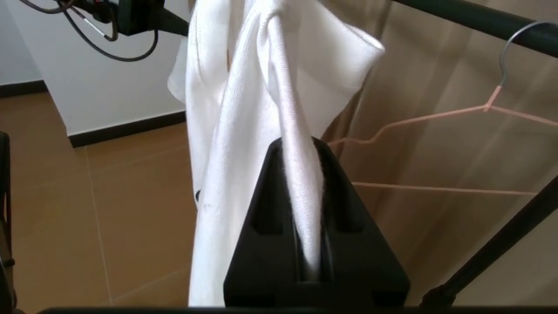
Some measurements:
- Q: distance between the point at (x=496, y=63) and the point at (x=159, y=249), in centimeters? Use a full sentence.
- The point at (x=159, y=249) lies at a distance from the point at (x=496, y=63) of about 127.4 cm.
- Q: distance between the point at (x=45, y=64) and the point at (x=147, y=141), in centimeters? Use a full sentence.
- The point at (x=147, y=141) lies at a distance from the point at (x=45, y=64) of about 60.7 cm.
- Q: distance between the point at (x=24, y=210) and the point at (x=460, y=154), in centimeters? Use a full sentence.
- The point at (x=460, y=154) lies at a distance from the point at (x=24, y=210) of about 169.4 cm.
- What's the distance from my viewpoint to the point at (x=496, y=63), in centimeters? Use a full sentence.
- The point at (x=496, y=63) appears at a camera distance of 44.6 cm.
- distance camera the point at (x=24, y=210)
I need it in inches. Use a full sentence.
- The estimated depth of the point at (x=24, y=210) from the camera is 49.8 in.
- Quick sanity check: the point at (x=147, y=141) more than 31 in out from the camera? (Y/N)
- Y
